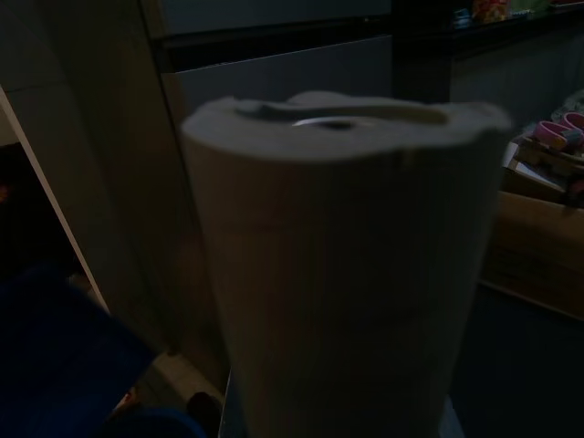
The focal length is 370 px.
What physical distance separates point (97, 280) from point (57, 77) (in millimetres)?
502

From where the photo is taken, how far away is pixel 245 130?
0.07 m

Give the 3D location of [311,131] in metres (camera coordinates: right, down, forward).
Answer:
(0.004, -0.016, 0.072)

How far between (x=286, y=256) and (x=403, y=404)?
3.9 centimetres

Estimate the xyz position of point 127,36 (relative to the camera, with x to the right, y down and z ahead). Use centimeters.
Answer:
(-23.2, -25.6, 52.4)

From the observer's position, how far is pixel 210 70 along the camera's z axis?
0.51 metres

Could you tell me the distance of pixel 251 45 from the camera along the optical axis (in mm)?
554

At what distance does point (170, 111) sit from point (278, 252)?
1.707 feet

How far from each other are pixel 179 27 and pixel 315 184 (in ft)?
1.67

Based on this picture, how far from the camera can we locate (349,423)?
7.4 cm

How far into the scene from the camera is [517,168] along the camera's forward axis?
1108 millimetres

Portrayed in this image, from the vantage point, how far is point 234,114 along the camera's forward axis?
0.08m

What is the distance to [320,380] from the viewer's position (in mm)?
71

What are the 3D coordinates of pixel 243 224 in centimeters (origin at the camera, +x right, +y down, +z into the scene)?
(-0.9, 0.1, 7.1)

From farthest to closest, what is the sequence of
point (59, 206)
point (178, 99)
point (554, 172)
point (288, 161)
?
point (554, 172) > point (59, 206) > point (178, 99) > point (288, 161)

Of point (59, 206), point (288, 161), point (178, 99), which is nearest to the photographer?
point (288, 161)

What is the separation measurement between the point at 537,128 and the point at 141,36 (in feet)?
3.60

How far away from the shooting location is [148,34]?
48.6 centimetres

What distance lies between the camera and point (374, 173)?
60mm

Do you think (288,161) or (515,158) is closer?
(288,161)

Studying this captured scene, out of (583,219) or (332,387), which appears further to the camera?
(583,219)

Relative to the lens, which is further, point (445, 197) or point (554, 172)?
point (554, 172)

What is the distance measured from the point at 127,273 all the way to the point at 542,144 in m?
1.25
